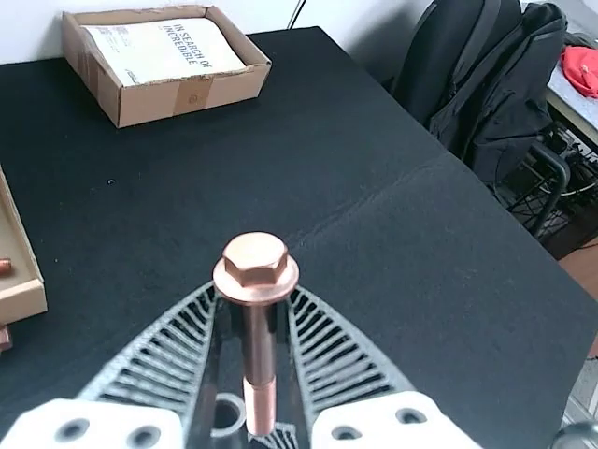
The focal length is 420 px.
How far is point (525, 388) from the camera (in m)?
0.419
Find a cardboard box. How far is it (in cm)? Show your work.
Pixel: (134, 105)
Endpoints: (75, 70), (269, 60)
Apparent span = √((269 − 75)² + (70 − 60)²) = 194 px
Real span ≈ 18.9 cm
Depth = focal length × real span / apparent span = 420 × 18.9 / 194 = 40.9 cm
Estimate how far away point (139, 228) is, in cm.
34.3
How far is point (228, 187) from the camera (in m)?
0.406
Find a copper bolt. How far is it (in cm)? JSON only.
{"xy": [256, 273], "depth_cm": 10.9}
